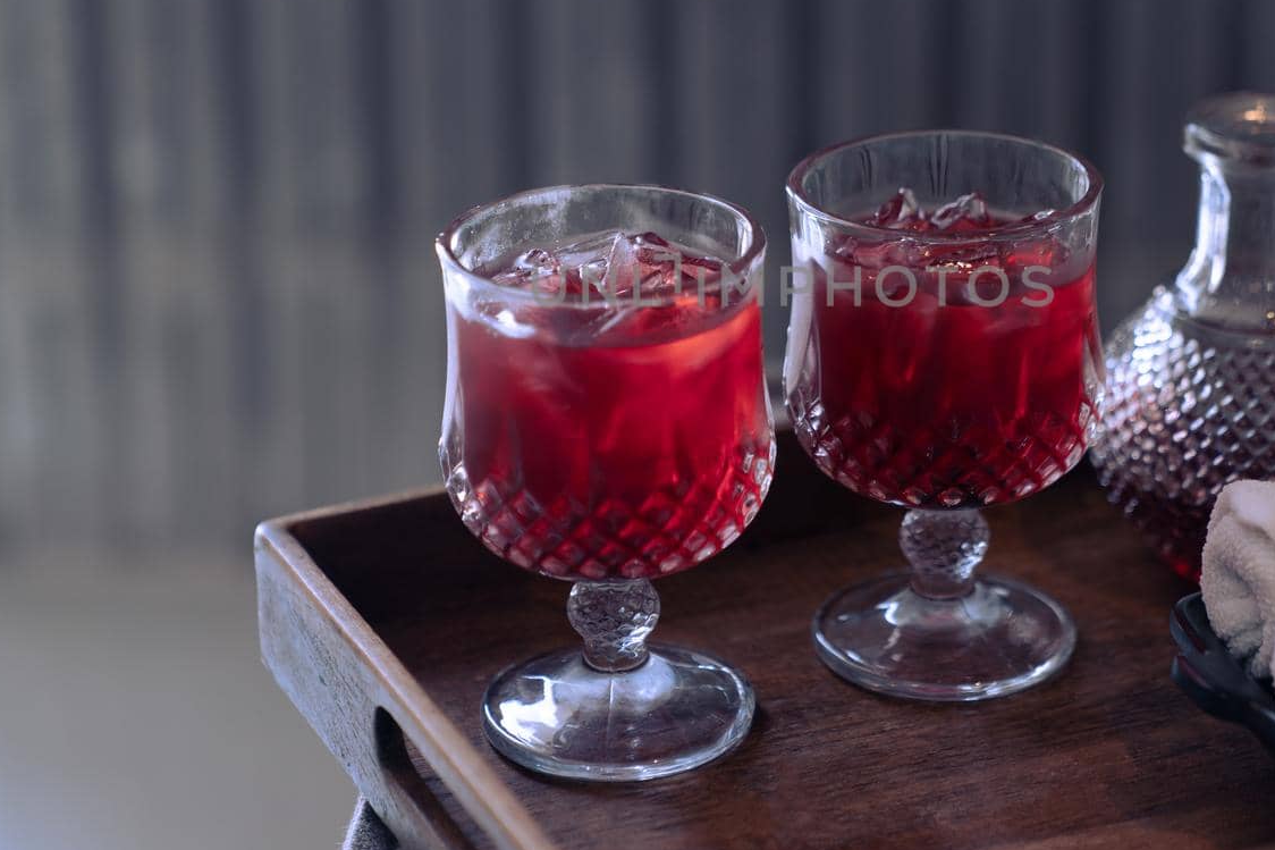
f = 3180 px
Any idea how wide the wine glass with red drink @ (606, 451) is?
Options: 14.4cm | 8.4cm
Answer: 8.4cm
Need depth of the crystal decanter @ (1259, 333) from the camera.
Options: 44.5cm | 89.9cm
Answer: 89.9cm
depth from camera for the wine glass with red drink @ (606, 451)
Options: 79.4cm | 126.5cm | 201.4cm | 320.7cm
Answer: 79.4cm
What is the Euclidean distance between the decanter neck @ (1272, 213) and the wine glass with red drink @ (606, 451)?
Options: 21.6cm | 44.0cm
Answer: 21.6cm
